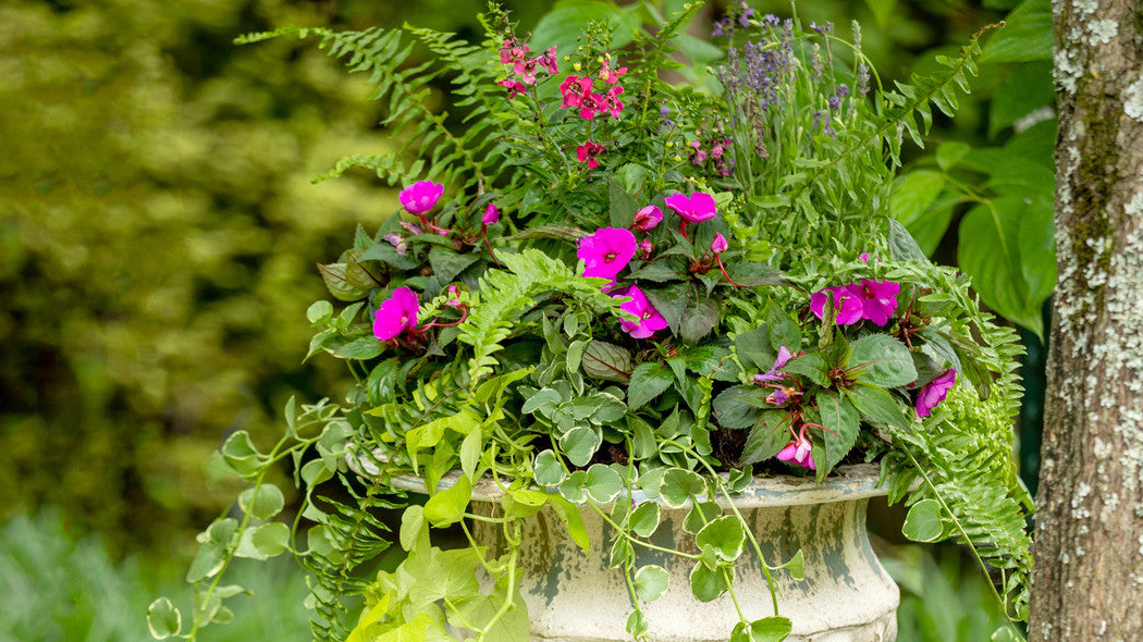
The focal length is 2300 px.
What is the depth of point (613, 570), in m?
2.062
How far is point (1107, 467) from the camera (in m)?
1.854
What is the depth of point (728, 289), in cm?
198.3
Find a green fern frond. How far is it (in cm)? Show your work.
Location: (403, 98)
Endpoints: (324, 27), (483, 187)
Apparent size = √((483 − 324)² + (187 − 27)²) = 226 px
Actual size ≈ 20.6 cm
Distance from the camera = focal length × actual size ÷ apparent size = 2300 × 20.6 ÷ 226 = 209.6 cm
